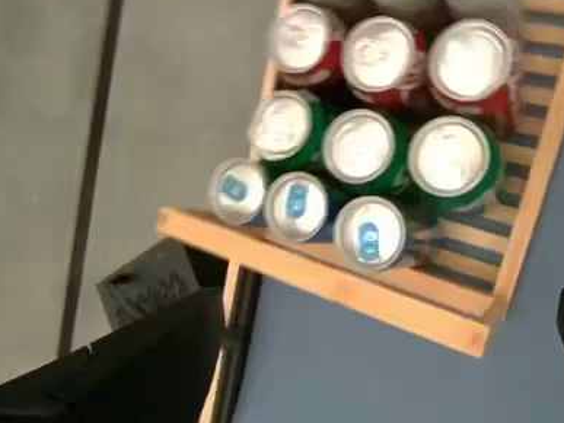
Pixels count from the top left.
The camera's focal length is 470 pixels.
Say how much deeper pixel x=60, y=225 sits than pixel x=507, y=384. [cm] 138.5
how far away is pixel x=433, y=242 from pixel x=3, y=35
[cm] 212.1
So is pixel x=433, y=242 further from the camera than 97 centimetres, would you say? Nope.
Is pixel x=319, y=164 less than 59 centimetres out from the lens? Yep.
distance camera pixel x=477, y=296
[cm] 36.6
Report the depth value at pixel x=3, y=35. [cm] 199.8
